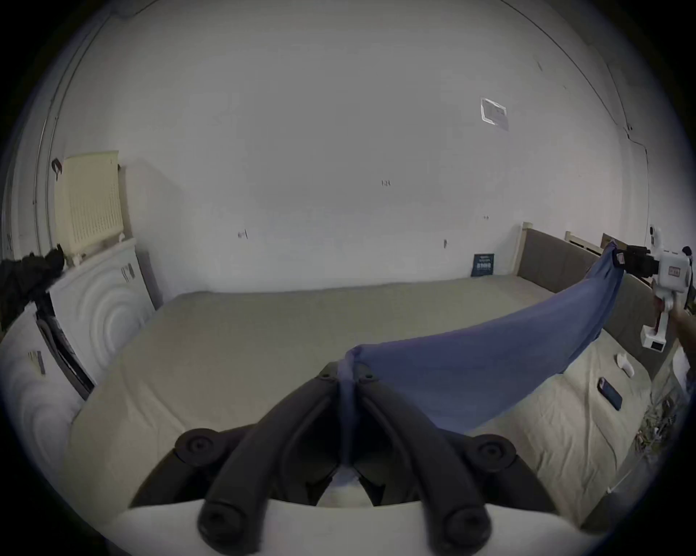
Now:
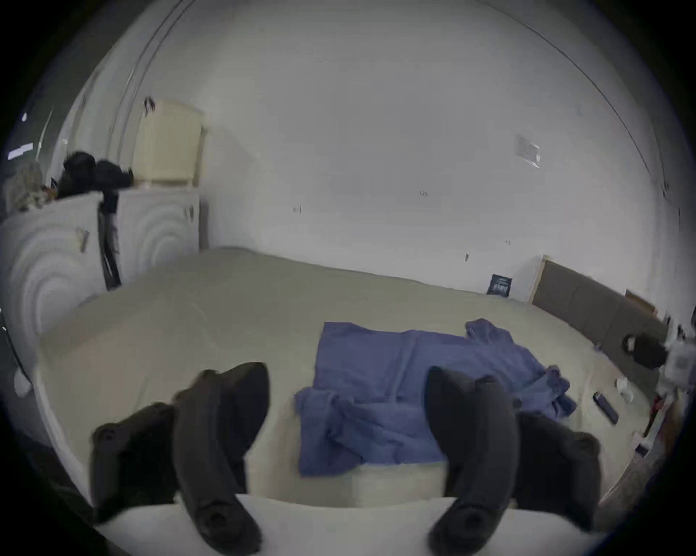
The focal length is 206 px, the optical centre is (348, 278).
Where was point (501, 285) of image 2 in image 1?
[483, 263]
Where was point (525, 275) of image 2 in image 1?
[507, 247]
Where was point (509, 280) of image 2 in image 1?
[491, 256]
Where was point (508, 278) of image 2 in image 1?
[490, 254]
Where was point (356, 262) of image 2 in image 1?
[324, 279]
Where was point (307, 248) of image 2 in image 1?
[266, 276]
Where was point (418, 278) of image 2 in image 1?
[397, 279]
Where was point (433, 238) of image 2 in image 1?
[406, 232]
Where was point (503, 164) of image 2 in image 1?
[470, 132]
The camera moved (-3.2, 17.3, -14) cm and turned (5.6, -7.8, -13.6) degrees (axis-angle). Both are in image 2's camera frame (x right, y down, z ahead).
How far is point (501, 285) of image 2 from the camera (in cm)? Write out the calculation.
Match in image 1: (483, 263)
Lens distortion: too large to triangulate
Depth ~ 107.9 cm
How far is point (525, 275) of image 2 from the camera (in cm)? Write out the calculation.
Match in image 1: (507, 247)
Lens distortion: too large to triangulate
Depth ~ 104.3 cm
